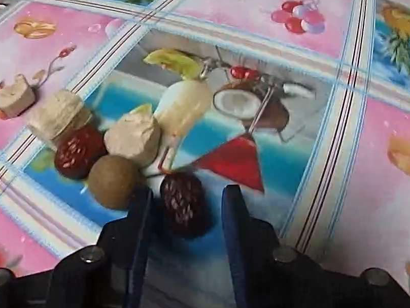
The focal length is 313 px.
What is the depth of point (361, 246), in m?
0.107
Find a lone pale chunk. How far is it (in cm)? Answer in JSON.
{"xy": [13, 98], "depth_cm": 15.9}
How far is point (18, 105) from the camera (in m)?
0.162
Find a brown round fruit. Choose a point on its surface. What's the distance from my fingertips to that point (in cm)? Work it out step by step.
Where the fingertips would meet: at (188, 204), depth ≈ 12.9 cm
Brown round fruit: at (113, 179), depth ≈ 12.2 cm
Forward = object depth − fingertip depth = 12.2 − 12.9 = -0.7 cm
Right of the fingertips ≈ -3.0 cm
Down from the fingertips ≈ -1.2 cm
Total distance = √(forward² + right² + down²) = √((-0.7)² + (-3.0)² + (-1.2)²) = 3.3 cm
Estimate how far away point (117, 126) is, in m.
0.140
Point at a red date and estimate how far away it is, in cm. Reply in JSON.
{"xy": [79, 152], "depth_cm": 13.1}
